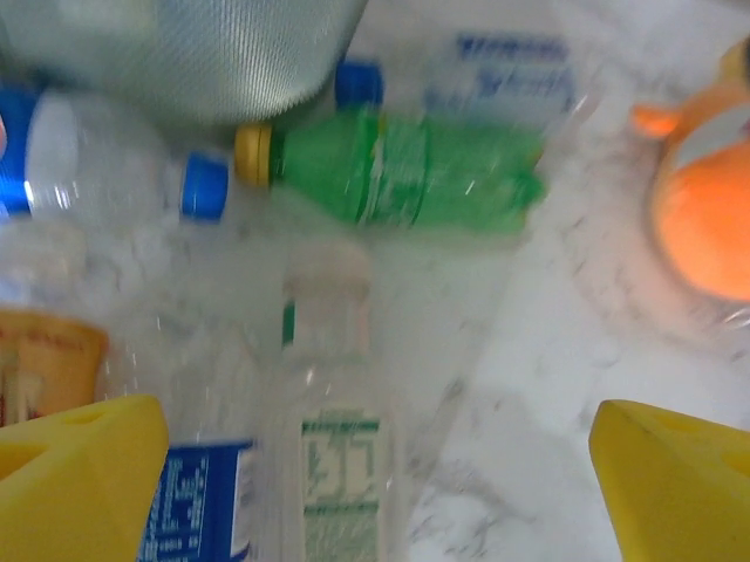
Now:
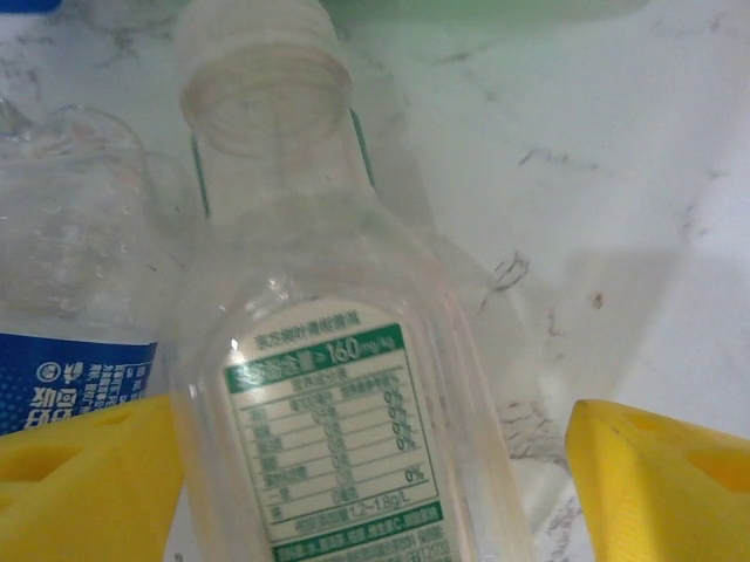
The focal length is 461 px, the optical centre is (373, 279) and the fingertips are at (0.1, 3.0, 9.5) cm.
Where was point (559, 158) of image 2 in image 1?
[478, 327]
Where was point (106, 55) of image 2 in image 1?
[232, 240]
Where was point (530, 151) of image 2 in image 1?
[464, 322]
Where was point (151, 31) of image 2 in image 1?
[260, 227]
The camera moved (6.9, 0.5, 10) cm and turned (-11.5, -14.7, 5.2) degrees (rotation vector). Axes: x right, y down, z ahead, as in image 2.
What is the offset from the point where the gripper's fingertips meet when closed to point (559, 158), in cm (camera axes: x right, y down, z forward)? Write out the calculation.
In image 1: (478, 327)
Lens distortion: small
Without the rotation = (478, 327) rotated by (11.5, 14.7, -5.2) degrees = (614, 217)
Parallax in y = 217 − 158 = 59 px
Pixels from centre = 217 − 279 = -62 px
Depth = (focal length × move down − pixels from centre × move ahead) / parallax = (461 × 0.5 − (-62) × 10) / 59 = (230.5 − (-620)) / 59 = 850.5 / 59 = 14.4 cm
Right of the camera = (x − centre x) × depth / focal length = (559 − 373) × 14.4 / 461 = 5.8 cm
Down from the camera = (y − centre y) × depth / focal length = (158 − 279) × 14.4 / 461 = -3.8 cm
Offset = (right, down, depth) − fingertips = (5.8, -3.8, 14.4) − (0.1, 3.0, 9.5) = (5.7, -6.8, 4.9) cm
Is that point where the fingertips would close? no
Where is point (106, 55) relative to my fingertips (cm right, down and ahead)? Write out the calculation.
In image 1: (232, 240)
Lens distortion: small
Without the rotation = (232, 240) rotated by (11.5, 14.7, -5.2) degrees = (345, 155)
Parallax in x = 345 − 106 = 239 px
Pixels from centre = 345 − 373 = -28 px
Depth = (focal length × move right − pixels from centre × move ahead) / parallax = (461 × 6.9 − (-28) × 10) / 239 = (3180.9 − (-280)) / 239 = 3460.9 / 239 = 14.5 cm
Right of the camera = (x − centre x) × depth / focal length = (106 − 373) × 14.5 / 461 = -8.4 cm
Down from the camera = (y − centre y) × depth / focal length = (55 − 279) × 14.5 / 461 = -7.0 cm
Offset = (right, down, depth) − fingertips = (-8.4, -7.0, 14.5) − (0.1, 3.0, 9.5) = (-8.5, -10.0, 5.0) cm
Is that point where the fingertips would close? no
